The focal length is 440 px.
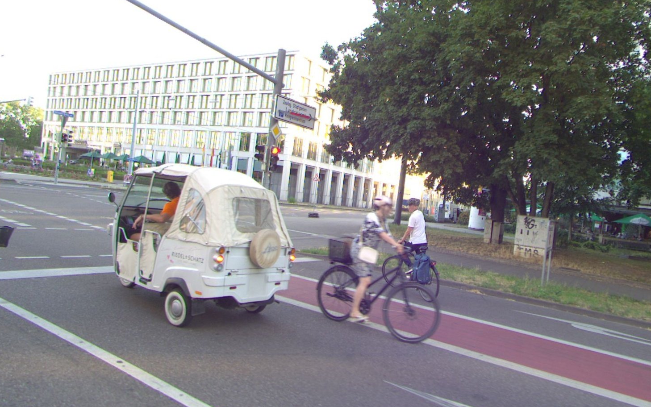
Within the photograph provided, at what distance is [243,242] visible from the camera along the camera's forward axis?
4898 mm

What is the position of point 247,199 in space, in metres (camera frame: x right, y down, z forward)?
(-0.89, -0.04, 5.21)

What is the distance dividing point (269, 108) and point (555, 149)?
63754 millimetres

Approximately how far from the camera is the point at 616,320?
833 centimetres

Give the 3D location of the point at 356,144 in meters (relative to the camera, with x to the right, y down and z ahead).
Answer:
(1.37, -2.43, 18.90)

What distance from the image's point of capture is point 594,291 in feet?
37.2

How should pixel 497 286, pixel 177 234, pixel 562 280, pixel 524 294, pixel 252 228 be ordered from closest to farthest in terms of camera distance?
pixel 177 234, pixel 252 228, pixel 524 294, pixel 497 286, pixel 562 280

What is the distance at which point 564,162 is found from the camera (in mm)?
12735

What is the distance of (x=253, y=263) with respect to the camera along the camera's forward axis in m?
5.03

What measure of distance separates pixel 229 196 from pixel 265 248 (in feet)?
2.23

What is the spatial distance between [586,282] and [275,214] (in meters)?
11.4

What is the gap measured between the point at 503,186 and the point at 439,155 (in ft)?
15.8

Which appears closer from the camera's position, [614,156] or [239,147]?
[614,156]

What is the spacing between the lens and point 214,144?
80323mm

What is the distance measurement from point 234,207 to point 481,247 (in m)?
15.0

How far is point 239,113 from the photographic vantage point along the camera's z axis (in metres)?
76.8

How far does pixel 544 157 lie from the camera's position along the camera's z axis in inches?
483

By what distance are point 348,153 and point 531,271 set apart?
29.7 ft

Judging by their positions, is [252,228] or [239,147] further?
[239,147]

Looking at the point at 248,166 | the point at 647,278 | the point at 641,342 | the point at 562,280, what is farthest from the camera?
the point at 248,166

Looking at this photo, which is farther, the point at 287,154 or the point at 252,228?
the point at 287,154

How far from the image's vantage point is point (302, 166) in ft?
240

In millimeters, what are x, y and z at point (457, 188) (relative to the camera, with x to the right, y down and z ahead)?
(6500, -741, 21156)
